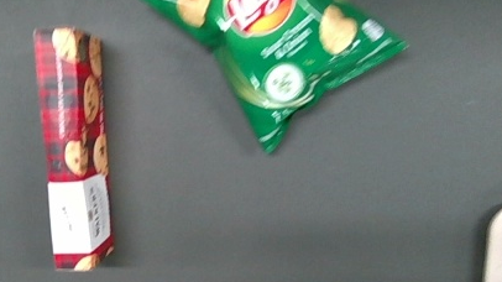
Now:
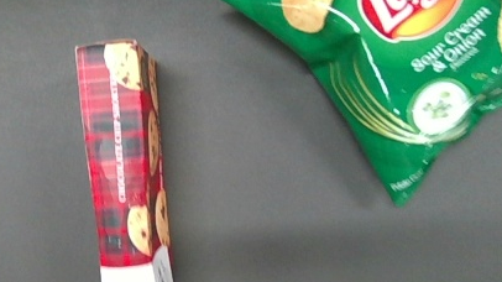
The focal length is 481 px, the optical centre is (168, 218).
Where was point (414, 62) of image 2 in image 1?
[263, 51]
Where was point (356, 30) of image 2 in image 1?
[221, 28]
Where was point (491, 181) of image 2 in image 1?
[342, 140]
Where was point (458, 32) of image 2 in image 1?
[292, 31]
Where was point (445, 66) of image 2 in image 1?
[283, 54]
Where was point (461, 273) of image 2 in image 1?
[318, 208]
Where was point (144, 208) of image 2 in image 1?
[77, 143]
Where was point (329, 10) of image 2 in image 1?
[206, 12]
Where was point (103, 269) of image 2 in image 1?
[49, 183]
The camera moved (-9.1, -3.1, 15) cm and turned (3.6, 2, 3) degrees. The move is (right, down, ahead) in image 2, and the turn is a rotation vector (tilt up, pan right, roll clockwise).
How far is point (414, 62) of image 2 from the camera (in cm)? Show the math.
In image 1: (263, 51)
Lens distortion: small
With the camera's turn undone = (263, 51) rotated by (-3.6, -2, -3) degrees = (236, 81)
Parallax in x = 236 - 414 = -178 px
Pixels from centre = 236 - 168 = 68 px
Depth = (focal length * move right - pixels from centre * move ahead) / parallax = (481 * (-9.1) - 68 * 15) / (-178) = (-4377.1 - 1020) / (-178) = -5397.1 / (-178) = 30.3 cm
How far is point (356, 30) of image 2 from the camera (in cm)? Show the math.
In image 1: (221, 28)
Lens distortion: small
With the camera's turn undone = (221, 28) rotated by (-3.6, -2, -3) degrees = (194, 61)
Parallax in x = 194 - 356 = -162 px
Pixels from centre = 194 - 168 = 26 px
Depth = (focal length * move right - pixels from centre * move ahead) / parallax = (481 * (-9.1) - 26 * 15) / (-162) = (-4377.1 - 390) / (-162) = -4767.1 / (-162) = 29.4 cm
